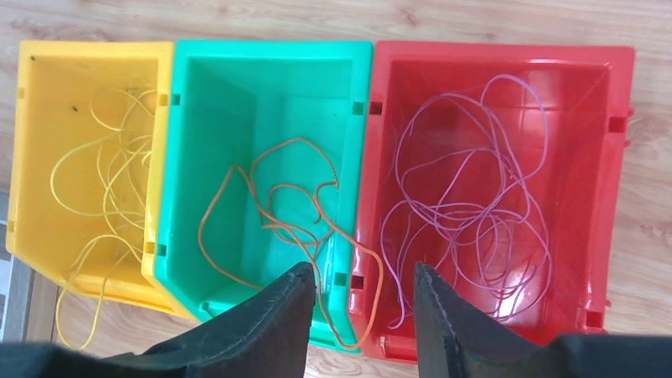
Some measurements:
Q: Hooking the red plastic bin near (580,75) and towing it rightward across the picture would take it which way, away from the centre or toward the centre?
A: away from the centre
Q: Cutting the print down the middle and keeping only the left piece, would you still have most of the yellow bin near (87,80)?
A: yes
